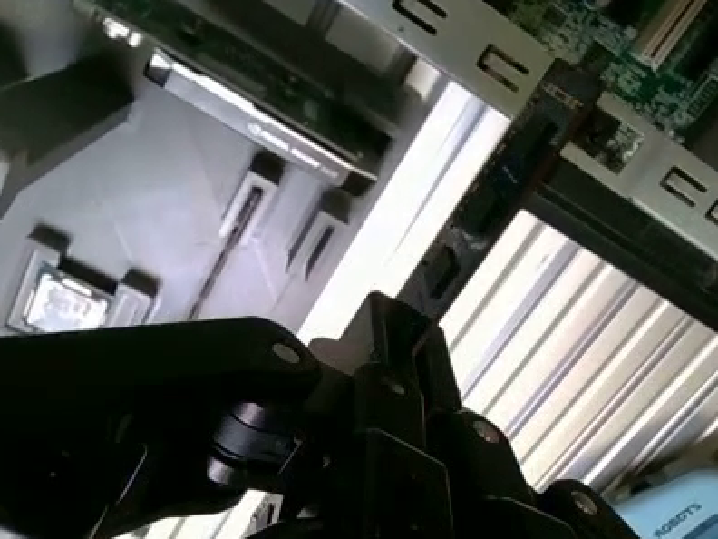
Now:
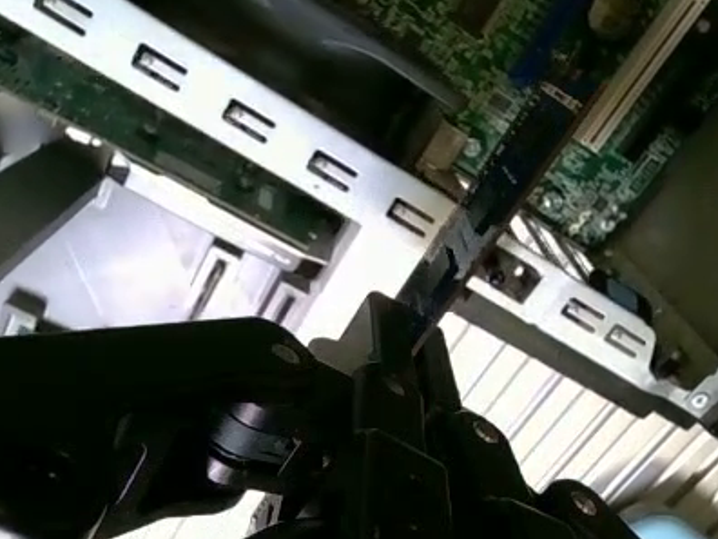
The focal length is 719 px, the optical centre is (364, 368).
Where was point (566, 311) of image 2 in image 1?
[665, 182]
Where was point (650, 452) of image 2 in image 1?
[697, 402]
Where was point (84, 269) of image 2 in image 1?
[111, 204]
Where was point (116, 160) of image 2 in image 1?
[156, 60]
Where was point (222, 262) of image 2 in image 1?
[258, 189]
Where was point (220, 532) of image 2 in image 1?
hidden
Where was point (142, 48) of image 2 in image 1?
out of view
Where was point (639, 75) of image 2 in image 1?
out of view
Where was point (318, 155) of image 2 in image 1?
out of view
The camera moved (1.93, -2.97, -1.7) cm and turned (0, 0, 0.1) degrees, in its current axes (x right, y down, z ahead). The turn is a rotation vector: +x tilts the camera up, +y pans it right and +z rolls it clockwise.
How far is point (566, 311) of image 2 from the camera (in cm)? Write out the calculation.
Same point in image 1: (665, 182)
Lens distortion: small
Without the rotation = (665, 182) rotated by (0, 0, -0.1) degrees = (665, 181)
Disparity in y = 181 − 311 = -130 px
Pixels from centre = 181 − 368 = -187 px
Depth = (focal length × move down − pixels from centre × move ahead) / disparity = (719 × (-2.97) − (-187) × (-1.7)) / (-130) = (-2135.43 − 317.9) / (-130) = -2453.33 / (-130) = 18.9 cm
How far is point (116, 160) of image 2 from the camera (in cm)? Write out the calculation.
Same point in image 1: (156, 60)
Lens distortion: small
Without the rotation = (156, 60) rotated by (0, 0, -0.1) degrees = (155, 60)
Disparity in y = 60 − 160 = -100 px
Pixels from centre = 60 − 368 = -308 px
Depth = (focal length × move down − pixels from centre × move ahead) / disparity = (719 × (-2.97) − (-308) × (-1.7)) / (-100) = (-2135.43 − 523.6) / (-100) = -2659.03 / (-100) = 26.6 cm
